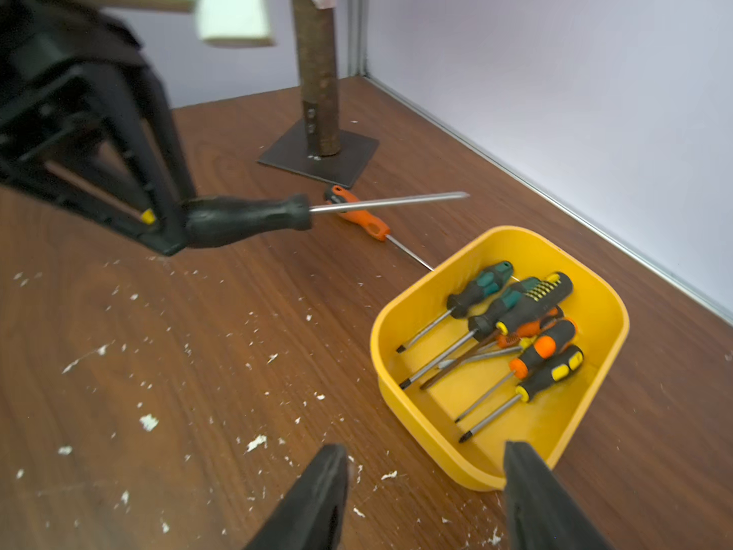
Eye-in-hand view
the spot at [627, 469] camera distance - 273 mm
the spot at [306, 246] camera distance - 448 mm
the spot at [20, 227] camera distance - 452 mm
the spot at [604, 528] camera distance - 246 mm
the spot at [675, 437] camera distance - 290 mm
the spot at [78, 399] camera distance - 319 mm
